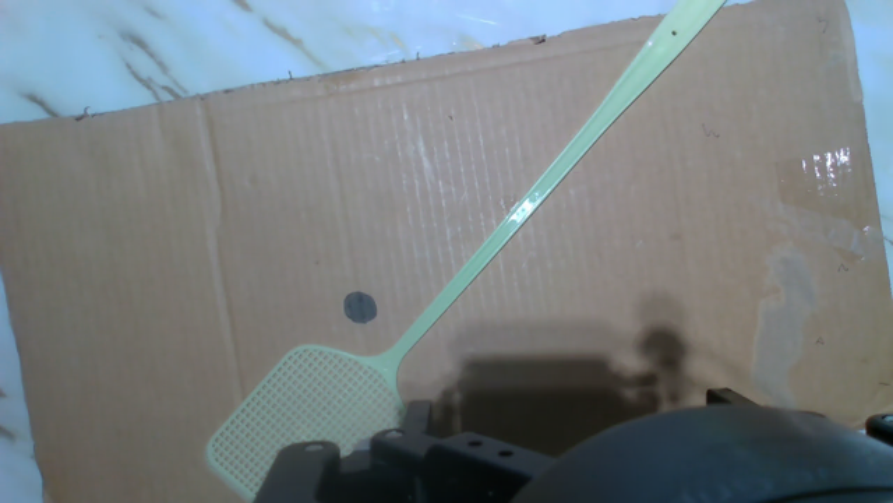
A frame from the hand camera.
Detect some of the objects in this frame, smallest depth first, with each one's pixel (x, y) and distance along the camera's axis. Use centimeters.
- brown cardboard sheet: [156, 263], 42.1 cm
- dark gray round disc: [359, 306], 42.1 cm
- green fly swatter: [316, 391], 42.3 cm

